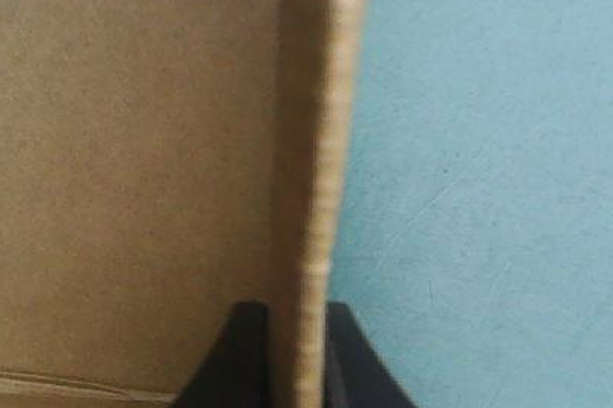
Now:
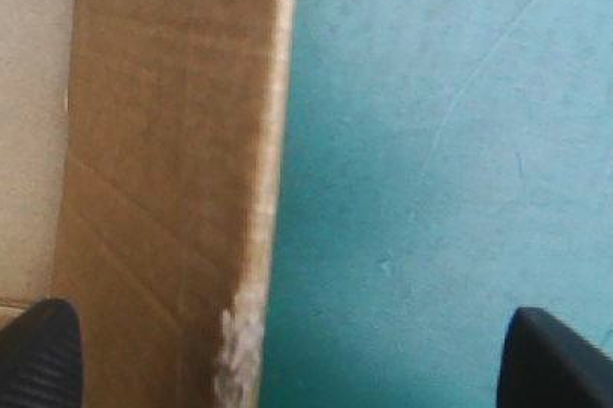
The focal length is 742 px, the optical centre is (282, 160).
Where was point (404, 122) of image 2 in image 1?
[361, 250]
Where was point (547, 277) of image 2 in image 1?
[444, 367]
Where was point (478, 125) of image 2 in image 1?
[407, 259]
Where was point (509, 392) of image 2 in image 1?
on the gripper
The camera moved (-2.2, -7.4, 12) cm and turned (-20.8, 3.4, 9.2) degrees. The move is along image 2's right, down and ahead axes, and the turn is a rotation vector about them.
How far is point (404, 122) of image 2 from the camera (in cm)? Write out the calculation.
Match in image 1: (361, 250)
Lens distortion: small
With the camera's turn undone = (361, 250) rotated by (20.8, -3.4, -9.2) degrees = (309, -33)
Shift in y = -33 − 122 = -155 px
Pixels from centre = -33 − 160 = -193 px
Depth = (focal length × move down − pixels from centre × move ahead) / shift = (742 × (-7.4) − (-193) × 12) / (-155) = (-5490.8 − (-2316)) / (-155) = -3174.8 / (-155) = 20.5 cm
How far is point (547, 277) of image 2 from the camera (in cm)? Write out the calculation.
Match in image 1: (444, 367)
Lens distortion: small
With the camera's turn undone = (444, 367) rotated by (20.8, -3.4, -9.2) degrees = (403, 69)
Shift in y = 69 − 277 = -208 px
Pixels from centre = 69 − 160 = -91 px
Depth = (focal length × move down − pixels from centre × move ahead) / shift = (742 × (-7.4) − (-91) × 12) / (-208) = (-5490.8 − (-1092)) / (-208) = -4398.8 / (-208) = 21.1 cm
